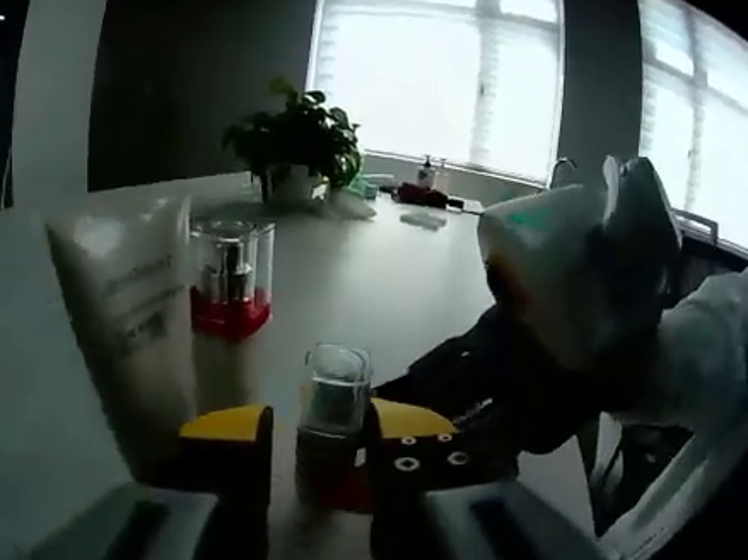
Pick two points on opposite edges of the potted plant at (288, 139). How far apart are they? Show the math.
Physical span ≈ 31.0 cm
Opposite edges: (260, 111), (337, 189)
Span in pixels = √((337 - 260)² + (189 - 111)²) = 110 px
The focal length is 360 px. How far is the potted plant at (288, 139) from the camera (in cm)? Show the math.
Distance from the camera = focal length · physical span / span in pixels = 360 · 31.0 / 110 = 101.5 cm
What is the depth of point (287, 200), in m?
0.967
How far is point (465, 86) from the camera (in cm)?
211.8
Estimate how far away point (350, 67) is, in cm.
236.0
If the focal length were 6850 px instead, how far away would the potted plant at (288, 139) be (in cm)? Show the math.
Distance from the camera = focal length · physical span / span in pixels = 6850 · 31.0 / 110 = 1930.5 cm
